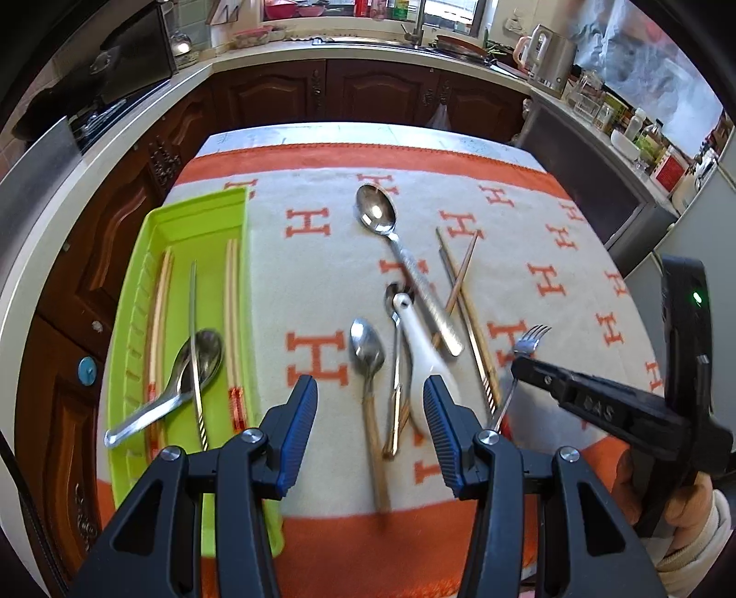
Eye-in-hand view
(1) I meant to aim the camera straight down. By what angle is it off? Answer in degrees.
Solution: 33
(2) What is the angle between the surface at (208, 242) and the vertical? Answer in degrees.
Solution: 88
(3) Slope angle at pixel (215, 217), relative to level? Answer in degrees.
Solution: 80
